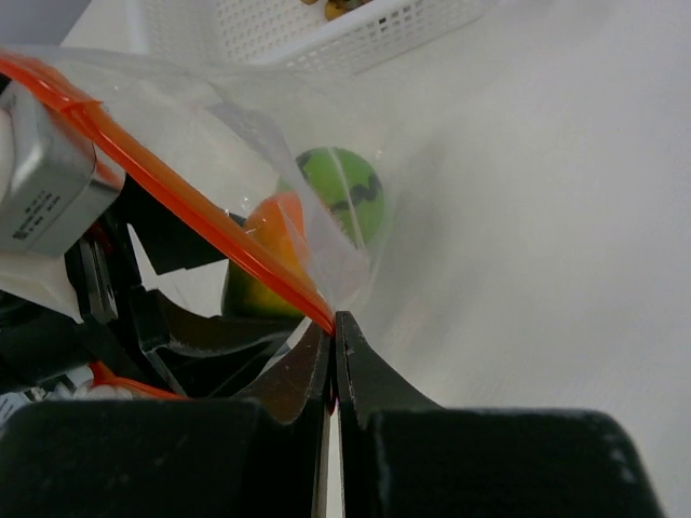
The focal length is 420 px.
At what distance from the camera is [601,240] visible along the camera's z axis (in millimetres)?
328

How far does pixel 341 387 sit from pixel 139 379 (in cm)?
12.6

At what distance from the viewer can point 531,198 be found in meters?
0.351

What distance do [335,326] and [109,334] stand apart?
0.301 ft

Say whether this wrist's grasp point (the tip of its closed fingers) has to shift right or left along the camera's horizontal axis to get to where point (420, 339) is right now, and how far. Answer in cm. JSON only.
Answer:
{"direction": "right", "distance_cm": 6.6}

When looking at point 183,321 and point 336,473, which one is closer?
point 336,473

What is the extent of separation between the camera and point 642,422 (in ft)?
0.963

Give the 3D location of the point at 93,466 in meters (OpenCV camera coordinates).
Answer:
(-0.018, 0.015, 0.031)

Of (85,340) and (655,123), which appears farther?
(655,123)

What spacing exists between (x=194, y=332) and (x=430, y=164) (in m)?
0.280

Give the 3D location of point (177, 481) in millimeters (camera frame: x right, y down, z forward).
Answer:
(-12, 16, 30)

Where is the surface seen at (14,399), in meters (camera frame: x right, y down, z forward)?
(-0.344, 0.143, 0.435)

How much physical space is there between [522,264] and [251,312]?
22.6 cm

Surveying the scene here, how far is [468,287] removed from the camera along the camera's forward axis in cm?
34.8

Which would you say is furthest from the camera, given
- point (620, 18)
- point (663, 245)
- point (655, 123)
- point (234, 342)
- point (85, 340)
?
point (620, 18)

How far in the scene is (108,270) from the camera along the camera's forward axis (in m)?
0.178

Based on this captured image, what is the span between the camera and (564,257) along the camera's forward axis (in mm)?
333

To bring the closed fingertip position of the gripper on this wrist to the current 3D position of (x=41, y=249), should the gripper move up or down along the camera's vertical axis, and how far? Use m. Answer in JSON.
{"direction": "up", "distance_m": 0.024}

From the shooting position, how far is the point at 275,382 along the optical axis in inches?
3.34

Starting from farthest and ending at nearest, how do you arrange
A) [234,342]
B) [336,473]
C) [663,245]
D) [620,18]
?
[620,18], [663,245], [234,342], [336,473]

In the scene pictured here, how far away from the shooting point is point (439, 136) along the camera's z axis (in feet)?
1.266

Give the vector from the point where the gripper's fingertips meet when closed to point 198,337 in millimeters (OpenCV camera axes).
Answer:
(-55, 9, 19)

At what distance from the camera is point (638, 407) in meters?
0.296

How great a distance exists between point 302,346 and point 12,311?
0.422 feet

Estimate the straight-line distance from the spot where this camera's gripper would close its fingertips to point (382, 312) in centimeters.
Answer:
21.8

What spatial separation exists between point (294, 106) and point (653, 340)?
0.368m

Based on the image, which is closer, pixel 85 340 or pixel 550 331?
pixel 85 340
